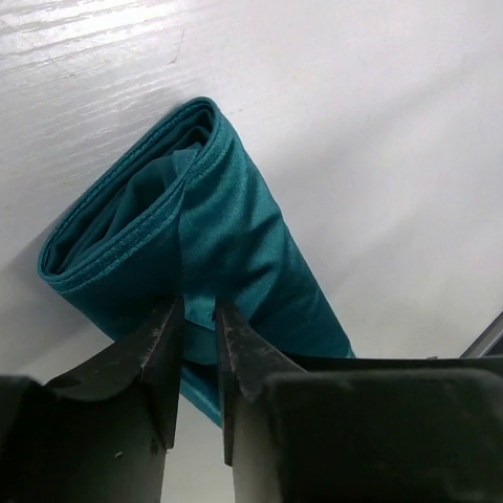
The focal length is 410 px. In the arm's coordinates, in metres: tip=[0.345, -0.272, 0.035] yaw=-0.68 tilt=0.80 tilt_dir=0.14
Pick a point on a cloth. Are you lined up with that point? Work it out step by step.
Cloth: pixel (182, 219)
Where the gripper would land if lowered straight down: (182, 291)
Gap right in the image ~ 0.000 m
Gap up in the image ~ 0.028 m
Image right, in the arm's axes = (cos(yaw), sin(yaw)) = (cos(-0.68), sin(-0.68)) = (0.778, -0.629)
Image up, in the arm's axes = (-sin(yaw), cos(yaw)) = (0.629, 0.778)
Move = gap right * image right + gap up * image up = 0.000 * (0.778, -0.629) + 0.028 * (0.629, 0.778) = (0.018, 0.022) m
Goal = tip + move = (0.345, -0.272) + (0.018, 0.022) = (0.363, -0.250) m
Length of the move = sqrt(0.018**2 + 0.022**2) = 0.028 m
Lined up (within 0.02 m)? 0.028 >= 0.02, so no
